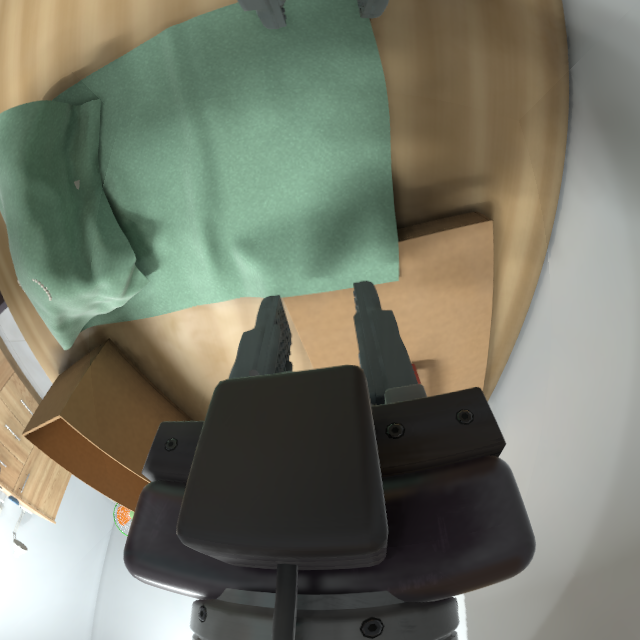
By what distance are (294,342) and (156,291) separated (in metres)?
0.125

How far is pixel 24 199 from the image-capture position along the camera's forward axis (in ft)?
0.328

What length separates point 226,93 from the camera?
0.450ft

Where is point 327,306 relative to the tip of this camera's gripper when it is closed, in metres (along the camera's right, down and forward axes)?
(0.005, -0.004, 0.047)

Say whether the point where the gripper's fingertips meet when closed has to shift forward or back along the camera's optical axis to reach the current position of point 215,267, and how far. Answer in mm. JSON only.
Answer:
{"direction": "forward", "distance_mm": 41}

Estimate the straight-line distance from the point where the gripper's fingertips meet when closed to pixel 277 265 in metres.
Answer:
0.051

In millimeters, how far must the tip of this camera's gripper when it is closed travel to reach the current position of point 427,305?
93

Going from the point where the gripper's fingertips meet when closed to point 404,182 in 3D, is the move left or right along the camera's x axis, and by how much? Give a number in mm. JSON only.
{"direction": "right", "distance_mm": 56}

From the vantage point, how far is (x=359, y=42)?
0.121m

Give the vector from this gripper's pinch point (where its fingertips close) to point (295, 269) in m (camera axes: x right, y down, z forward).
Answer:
(-0.016, -0.027, 0.028)

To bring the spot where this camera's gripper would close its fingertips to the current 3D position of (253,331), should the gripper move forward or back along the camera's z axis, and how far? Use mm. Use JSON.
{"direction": "back", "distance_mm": 32}

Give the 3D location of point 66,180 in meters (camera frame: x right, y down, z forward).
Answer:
(-0.172, -0.095, 0.131)

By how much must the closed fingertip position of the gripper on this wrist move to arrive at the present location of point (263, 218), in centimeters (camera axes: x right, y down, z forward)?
(-3.9, -6.3, 3.0)

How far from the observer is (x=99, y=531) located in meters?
2.064

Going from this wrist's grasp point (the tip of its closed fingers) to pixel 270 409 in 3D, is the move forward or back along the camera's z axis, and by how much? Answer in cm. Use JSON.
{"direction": "back", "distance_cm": 10.8}

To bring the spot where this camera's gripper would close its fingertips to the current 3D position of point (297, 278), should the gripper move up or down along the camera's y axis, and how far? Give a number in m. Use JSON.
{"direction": "up", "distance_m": 0.022}

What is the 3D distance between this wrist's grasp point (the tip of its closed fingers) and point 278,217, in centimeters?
7.5

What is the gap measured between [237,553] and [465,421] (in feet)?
0.185

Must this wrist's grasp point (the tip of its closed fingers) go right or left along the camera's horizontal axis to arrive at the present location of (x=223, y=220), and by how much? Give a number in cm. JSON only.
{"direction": "left", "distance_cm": 6.7}

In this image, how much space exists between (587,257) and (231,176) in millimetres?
273
